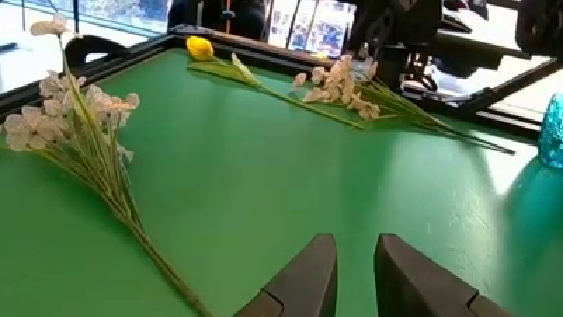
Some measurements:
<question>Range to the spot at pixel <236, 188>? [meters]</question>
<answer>0.456 m</answer>
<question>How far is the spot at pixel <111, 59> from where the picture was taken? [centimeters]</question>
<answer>68.1 cm</answer>
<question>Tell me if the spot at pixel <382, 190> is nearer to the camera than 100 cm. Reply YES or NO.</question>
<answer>YES</answer>
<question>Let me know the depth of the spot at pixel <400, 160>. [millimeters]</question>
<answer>579 mm</answer>
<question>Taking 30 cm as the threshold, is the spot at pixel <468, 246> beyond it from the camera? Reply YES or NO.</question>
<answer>YES</answer>
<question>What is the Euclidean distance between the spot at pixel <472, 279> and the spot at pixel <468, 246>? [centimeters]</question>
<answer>5.2 cm</answer>
